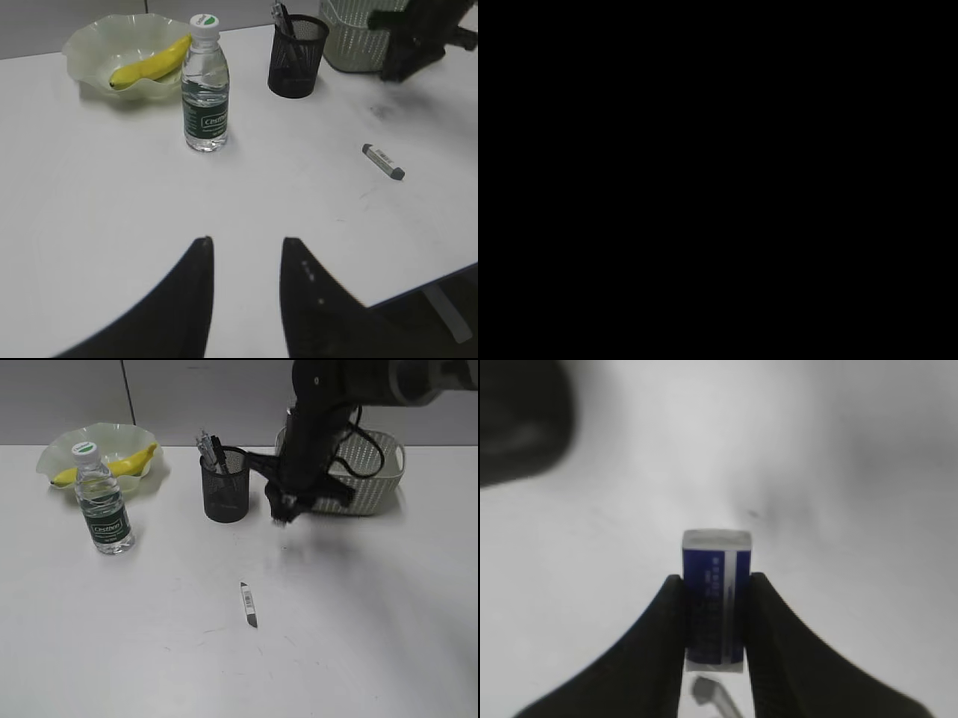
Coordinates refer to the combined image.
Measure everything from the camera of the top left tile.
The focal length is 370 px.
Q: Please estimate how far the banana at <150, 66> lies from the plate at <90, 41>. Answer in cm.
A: About 11.7 cm
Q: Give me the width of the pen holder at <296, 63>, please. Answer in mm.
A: About 73 mm
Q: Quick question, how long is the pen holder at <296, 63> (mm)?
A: About 125 mm
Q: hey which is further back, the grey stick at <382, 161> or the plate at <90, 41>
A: The plate
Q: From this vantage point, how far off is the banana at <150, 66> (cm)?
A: About 56.1 cm
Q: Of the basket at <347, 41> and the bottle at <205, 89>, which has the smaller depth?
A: The bottle
